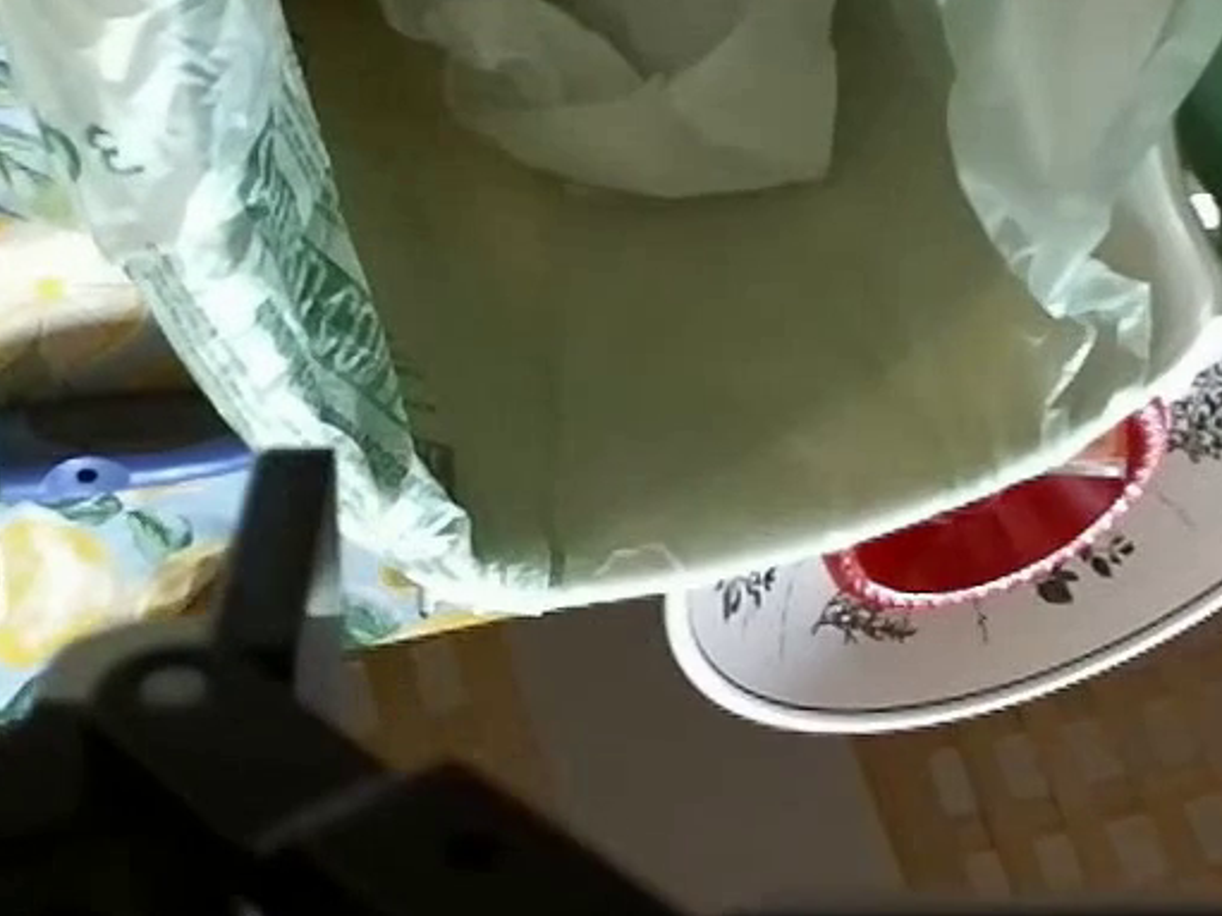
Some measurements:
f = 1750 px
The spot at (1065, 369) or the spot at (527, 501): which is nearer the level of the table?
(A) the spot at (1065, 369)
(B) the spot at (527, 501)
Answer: (B) the spot at (527, 501)
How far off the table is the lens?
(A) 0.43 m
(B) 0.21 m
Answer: (A) 0.43 m
